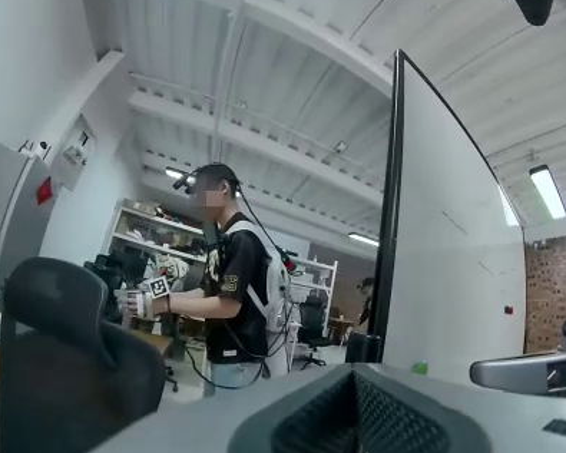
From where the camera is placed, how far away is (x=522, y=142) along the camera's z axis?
137.1cm

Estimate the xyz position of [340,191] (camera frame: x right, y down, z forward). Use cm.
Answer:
(98.4, -63.9, 374.2)

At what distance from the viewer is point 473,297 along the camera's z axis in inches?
12.92

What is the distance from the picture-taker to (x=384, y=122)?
82.20 inches

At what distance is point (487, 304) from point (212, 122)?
3.190m

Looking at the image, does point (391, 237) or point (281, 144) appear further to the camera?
point (281, 144)

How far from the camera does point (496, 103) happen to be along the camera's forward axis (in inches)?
49.27

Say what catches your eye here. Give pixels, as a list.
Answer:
- white ceiling [178,32]

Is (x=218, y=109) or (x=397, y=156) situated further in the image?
(x=218, y=109)

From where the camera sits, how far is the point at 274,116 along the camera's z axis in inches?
101.31

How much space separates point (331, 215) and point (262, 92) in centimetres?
315.6

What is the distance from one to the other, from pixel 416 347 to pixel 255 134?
3072mm

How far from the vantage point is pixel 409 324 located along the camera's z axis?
232mm

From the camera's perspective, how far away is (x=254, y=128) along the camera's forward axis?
2.862 m

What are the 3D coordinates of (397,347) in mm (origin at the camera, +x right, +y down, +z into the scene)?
(136, 153, 217)

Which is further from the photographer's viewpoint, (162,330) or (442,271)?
(162,330)

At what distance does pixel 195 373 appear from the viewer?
8.133 feet

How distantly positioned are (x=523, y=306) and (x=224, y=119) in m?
3.477
